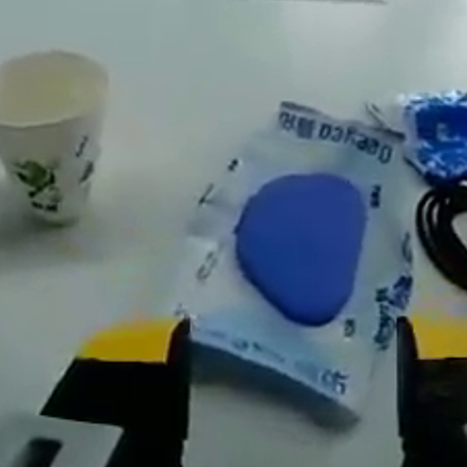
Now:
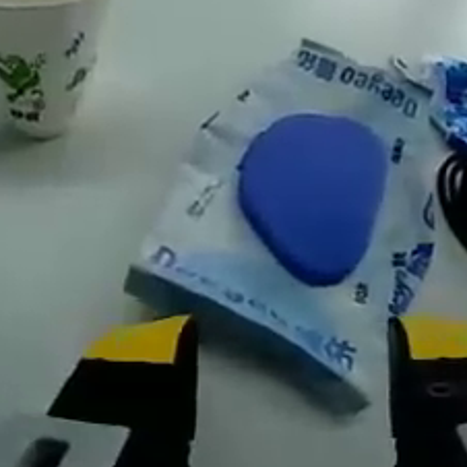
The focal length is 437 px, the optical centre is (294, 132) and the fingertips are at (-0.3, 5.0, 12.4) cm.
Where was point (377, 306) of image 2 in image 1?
[363, 339]
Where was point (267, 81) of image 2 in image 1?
[253, 147]
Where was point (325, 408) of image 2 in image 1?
[324, 428]
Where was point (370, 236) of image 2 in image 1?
[355, 277]
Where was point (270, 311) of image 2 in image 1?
[271, 353]
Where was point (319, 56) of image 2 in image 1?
[298, 116]
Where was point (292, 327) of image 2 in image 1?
[291, 364]
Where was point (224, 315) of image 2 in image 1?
[231, 359]
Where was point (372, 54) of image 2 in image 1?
[348, 105]
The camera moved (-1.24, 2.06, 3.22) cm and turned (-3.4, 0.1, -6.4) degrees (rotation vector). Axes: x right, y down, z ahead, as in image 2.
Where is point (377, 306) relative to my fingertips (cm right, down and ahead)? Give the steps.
In image 1: (363, 339)
Lens distortion: large, but it has little effect on this depth
Corrected for the turn = (363, 339) rotated by (3.4, -0.1, 6.4) degrees = (339, 314)
Shift in x = 339 - 377 = -38 px
Pixels from centre = 339 - 294 = 45 px
Depth = (focal length · move right - pixels from centre · move ahead) / shift = (437 · (-1.24) - 45 · 3.22) / (-38) = (-541.88 - 144.9) / (-38) = -686.78 / (-38) = 18.1 cm
Right of the camera ≈ 3.7 cm
Down from the camera ≈ 7.8 cm
Offset = (right, down, depth) - fingertips = (3.7, 7.8, 18.1) - (-0.3, 5.0, 12.4) = (4.0, 2.8, 5.7) cm
Between the fingers? no
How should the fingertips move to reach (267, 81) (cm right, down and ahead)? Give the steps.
In image 1: (253, 147)
Lens distortion: small
Corrected for the turn = (253, 147) rotated by (3.4, -0.1, 6.4) degrees = (252, 116)
Shift in y = 116 - 81 = 35 px
Pixels from centre = 116 - 132 = -16 px
Depth = (focal length · move down - pixels from centre · move ahead) / shift = (437 · 2.06 - (-16) · 3.22) / 35 = (900.22 - (-51.52)) / 35 = 951.74 / 35 = 27.2 cm
Right of the camera = (x - centre x) · depth / focal length = (267 - 294) · 27.2 / 437 = -1.7 cm
Down from the camera = (y - centre y) · depth / focal length = (81 - 132) · 27.2 / 437 = -3.2 cm
Offset = (right, down, depth) - fingertips = (-1.7, -3.2, 27.2) - (-0.3, 5.0, 12.4) = (-1.4, -8.2, 14.8) cm
Between the fingers? no
